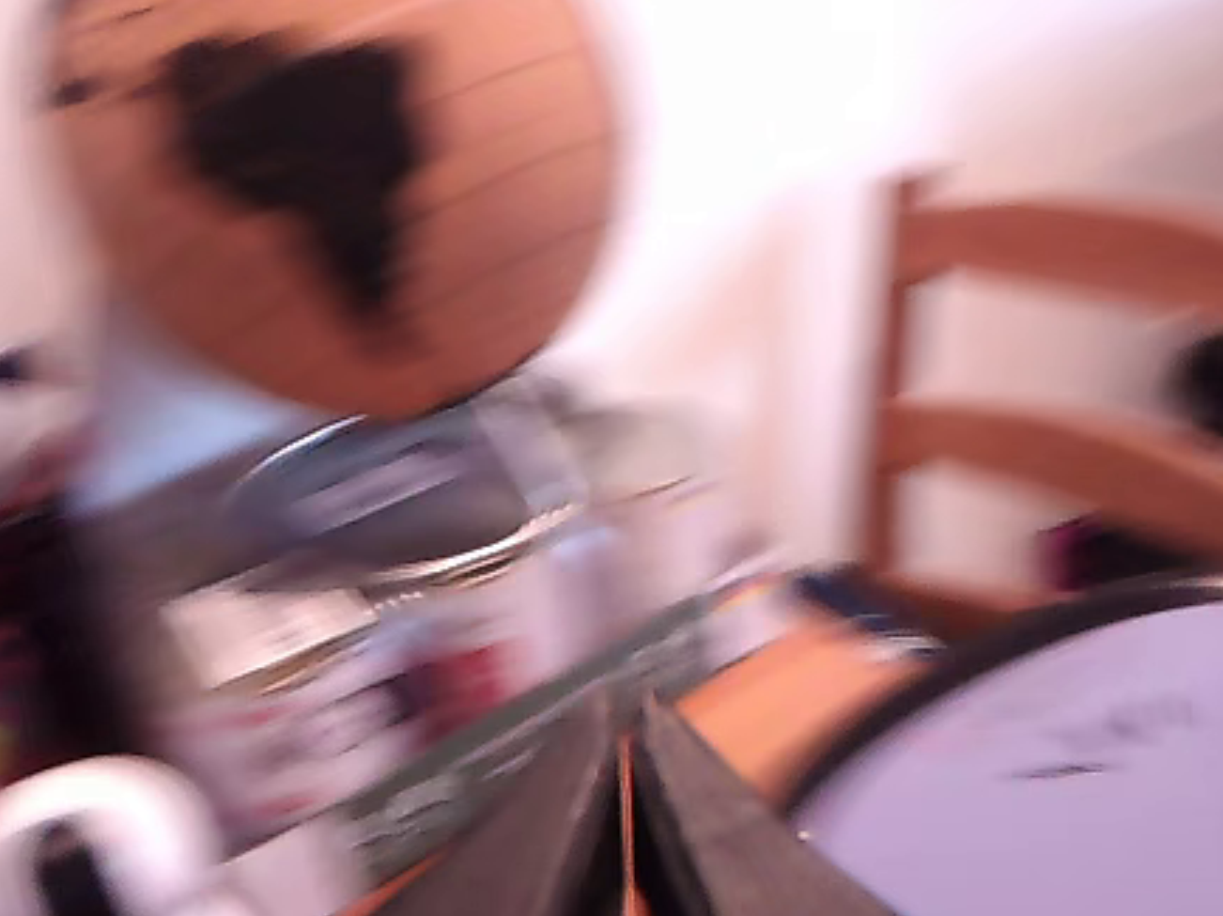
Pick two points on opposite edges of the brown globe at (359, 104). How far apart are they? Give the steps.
Real size: about 20.5 cm
Endpoints: (84, 219), (579, 13)
Apparent size = sqrt((579 - 84)^2 + (219 - 13)^2) = 536 px
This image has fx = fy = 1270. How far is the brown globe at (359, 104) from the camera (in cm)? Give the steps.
Distance from the camera = focal length * real size / apparent size = 1270 * 20.5 / 536 = 48.6 cm
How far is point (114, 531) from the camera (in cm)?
66.2
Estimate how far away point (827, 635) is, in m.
0.70
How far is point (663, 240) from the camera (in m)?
0.87
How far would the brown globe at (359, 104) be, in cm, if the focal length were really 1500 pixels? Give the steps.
Distance from the camera = focal length * real size / apparent size = 1500 * 20.5 / 536 = 57.4 cm
